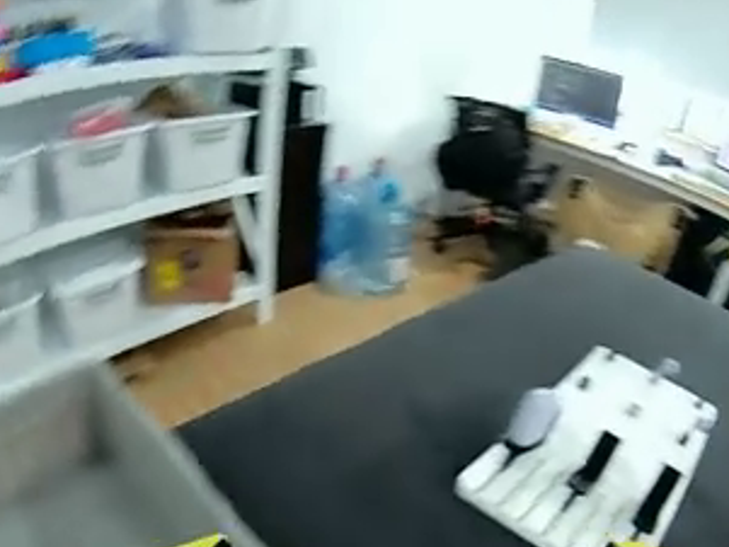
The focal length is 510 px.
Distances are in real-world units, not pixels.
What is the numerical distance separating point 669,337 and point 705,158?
2466 mm

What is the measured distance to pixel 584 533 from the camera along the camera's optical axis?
307 mm

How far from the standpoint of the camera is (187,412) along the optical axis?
58.08 inches

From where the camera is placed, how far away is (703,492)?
0.347 metres

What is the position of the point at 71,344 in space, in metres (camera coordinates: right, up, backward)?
(-0.945, -0.189, -1.436)

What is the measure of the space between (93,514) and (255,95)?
165.2 cm

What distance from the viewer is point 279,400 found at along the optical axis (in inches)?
17.27

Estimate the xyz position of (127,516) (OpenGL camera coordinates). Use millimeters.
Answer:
(-176, -165, -308)

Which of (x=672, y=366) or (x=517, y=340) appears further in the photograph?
(x=517, y=340)

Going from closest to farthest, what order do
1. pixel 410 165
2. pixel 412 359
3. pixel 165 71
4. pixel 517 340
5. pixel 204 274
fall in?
1. pixel 412 359
2. pixel 517 340
3. pixel 165 71
4. pixel 204 274
5. pixel 410 165

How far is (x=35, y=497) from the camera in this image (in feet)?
0.998

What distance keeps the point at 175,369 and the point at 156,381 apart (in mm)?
87

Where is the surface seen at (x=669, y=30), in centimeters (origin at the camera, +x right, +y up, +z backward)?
(171.0, 152.8, -237.4)

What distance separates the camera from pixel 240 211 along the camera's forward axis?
1901 millimetres

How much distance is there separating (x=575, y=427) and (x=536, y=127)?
2.454 meters

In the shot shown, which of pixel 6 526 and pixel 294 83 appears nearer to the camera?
pixel 6 526

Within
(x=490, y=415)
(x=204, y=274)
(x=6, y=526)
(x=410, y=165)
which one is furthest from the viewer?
(x=410, y=165)

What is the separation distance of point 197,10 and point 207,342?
114.3 centimetres

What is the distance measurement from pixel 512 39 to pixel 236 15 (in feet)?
6.899

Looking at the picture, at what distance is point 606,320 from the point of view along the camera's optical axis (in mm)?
625

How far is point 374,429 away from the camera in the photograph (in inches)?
16.17

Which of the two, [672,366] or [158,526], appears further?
[672,366]

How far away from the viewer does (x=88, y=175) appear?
123.7 centimetres
